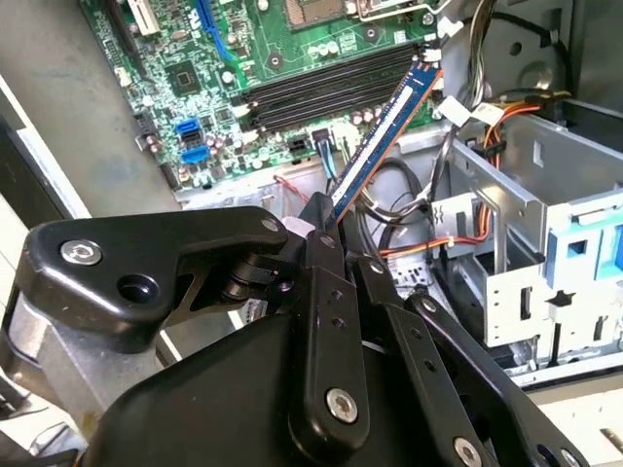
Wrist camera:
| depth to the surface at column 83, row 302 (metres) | 0.063 |
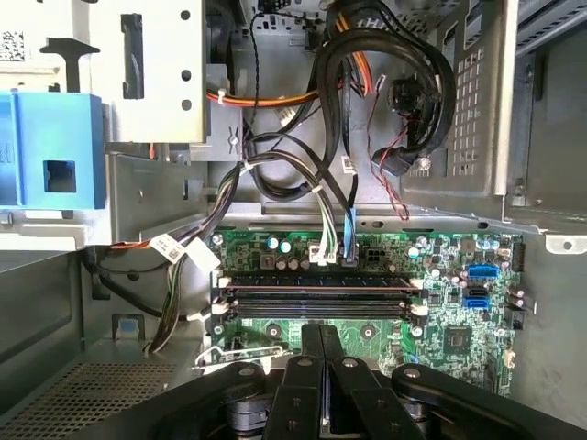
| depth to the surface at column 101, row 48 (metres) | 0.125 |
